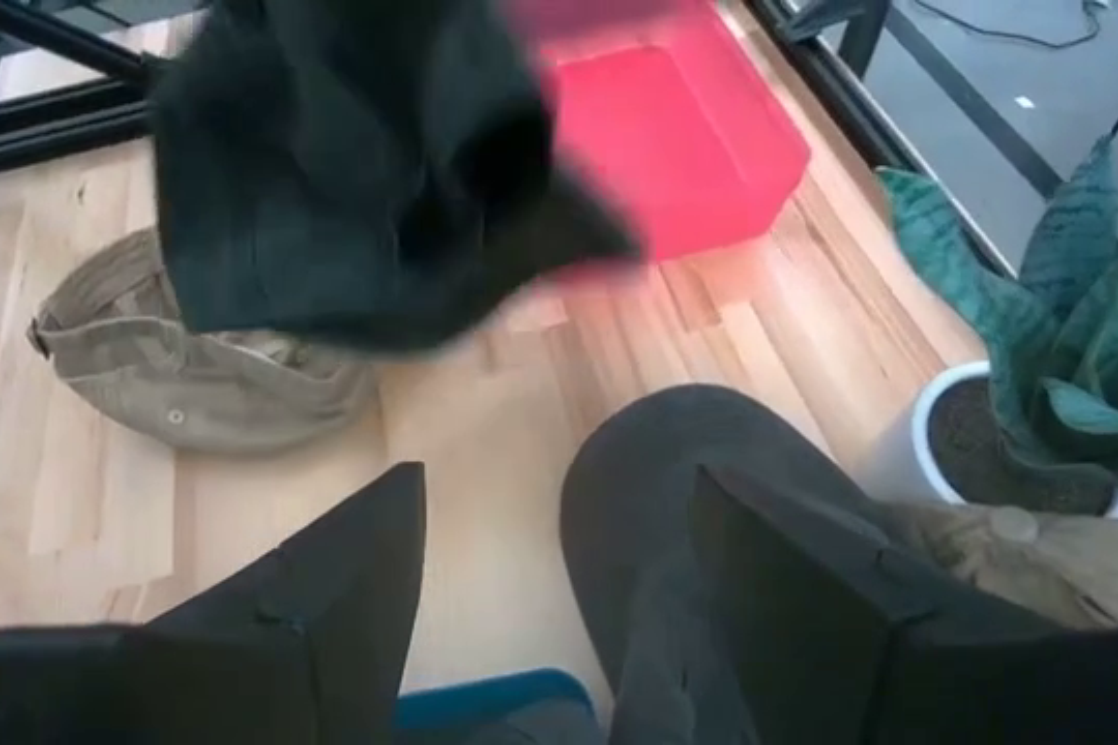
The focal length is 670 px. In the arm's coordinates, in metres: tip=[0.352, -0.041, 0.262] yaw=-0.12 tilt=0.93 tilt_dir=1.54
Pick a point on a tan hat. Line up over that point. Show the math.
Tan hat: at (239, 392)
Spot straight below the gripper: (580, 681)
Gap right in the image ≈ -0.198 m
Gap up in the image ≈ 0.169 m
Image right, in the arm's axes = (cos(yaw), sin(yaw)) = (cos(-0.12), sin(-0.12)) = (0.993, -0.120)
Image up, in the arm's axes = (-sin(yaw), cos(yaw)) = (0.120, 0.993)
Move = gap right × image right + gap up × image up = -0.198 × (0.993, -0.120) + 0.169 × (0.120, 0.993) = (-0.176, 0.192) m
Target = tip + move = (0.352, -0.041) + (-0.176, 0.192) = (0.176, 0.151) m
Distance to move = √((-0.176)² + 0.192²) = 0.260 m
Lined up before moving (within 0.02 m)? 0.260 ≥ 0.02, so no
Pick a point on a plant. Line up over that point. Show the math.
Plant: at (1071, 321)
Spot straight below the gripper: (580, 681)
Gap right in the image ≈ 0.201 m
Gap up in the image ≈ 0.117 m
Image right, in the arm's axes = (cos(yaw), sin(yaw)) = (cos(-0.12), sin(-0.12)) = (0.993, -0.120)
Image up, in the arm's axes = (-sin(yaw), cos(yaw)) = (0.120, 0.993)
Move = gap right × image right + gap up × image up = 0.201 × (0.993, -0.120) + 0.117 × (0.120, 0.993) = (0.214, 0.092) m
Target = tip + move = (0.352, -0.041) + (0.214, 0.092) = (0.566, 0.051) m
Distance to move = √(0.214² + 0.092²) = 0.233 m
Lined up before moving (within 0.02 m)? 0.233 ≥ 0.02, so no
